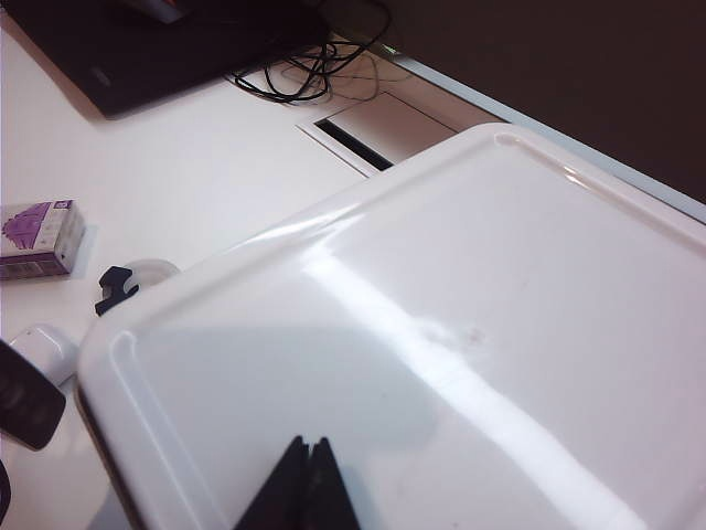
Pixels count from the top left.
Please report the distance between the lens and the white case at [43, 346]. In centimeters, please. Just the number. 29.1
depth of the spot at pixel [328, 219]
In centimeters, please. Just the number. 17.5
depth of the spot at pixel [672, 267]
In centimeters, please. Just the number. 16.9
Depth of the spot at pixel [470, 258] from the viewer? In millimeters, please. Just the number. 167
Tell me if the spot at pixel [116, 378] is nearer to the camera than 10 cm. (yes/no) no
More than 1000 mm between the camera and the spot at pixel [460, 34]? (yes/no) no
